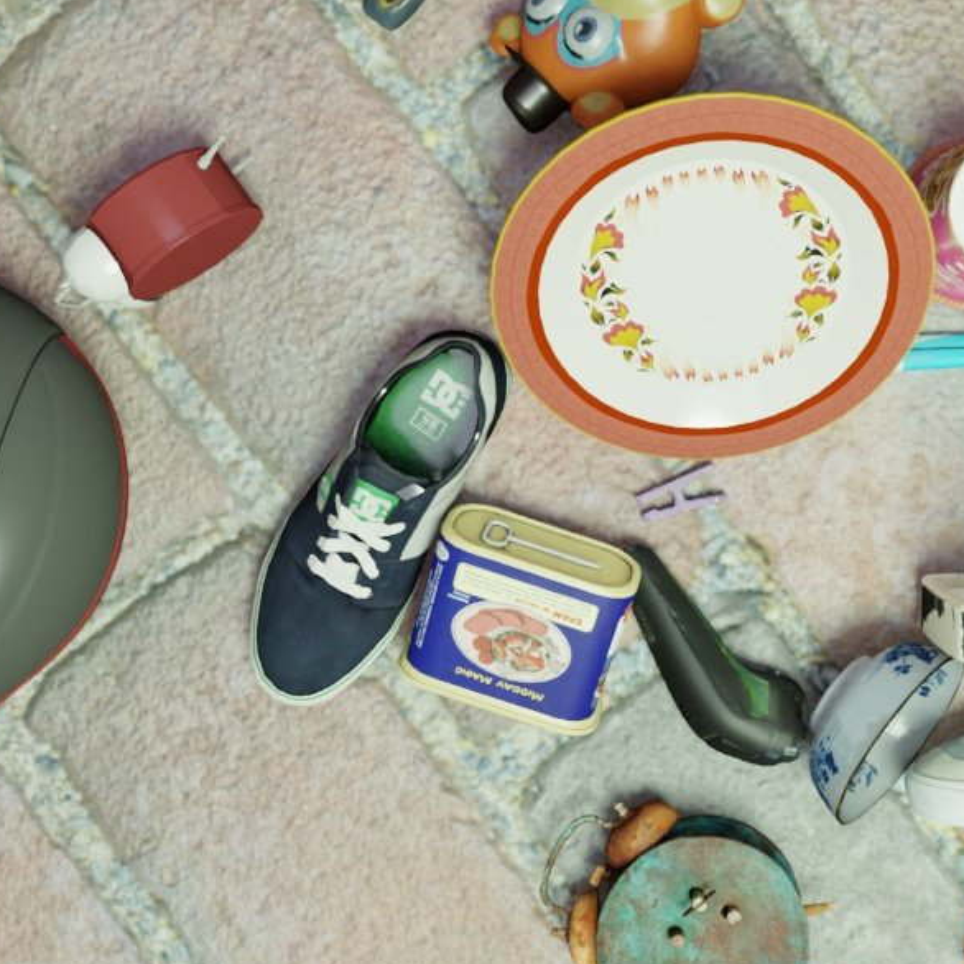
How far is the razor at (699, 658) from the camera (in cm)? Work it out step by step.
Opposite edges: (629, 546), (794, 760)
True span across the view: about 15.2 cm
Apparent span = sqrt((794 - 629)^2 + (760 - 546)^2) = 270 px
Focal length: about 1510 px
Depth = focal length * true span / apparent span = 1510 * 15.2 / 270 = 85.0 cm
